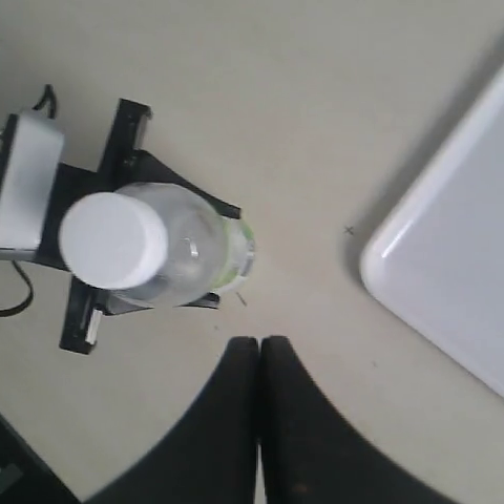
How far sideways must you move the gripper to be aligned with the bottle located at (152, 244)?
Probably 0.04 m left.
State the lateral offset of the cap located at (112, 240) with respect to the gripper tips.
Looks like 0.06 m left.
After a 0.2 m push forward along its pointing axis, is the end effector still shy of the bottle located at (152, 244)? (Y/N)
N.
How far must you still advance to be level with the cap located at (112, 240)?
0.10 m or so.
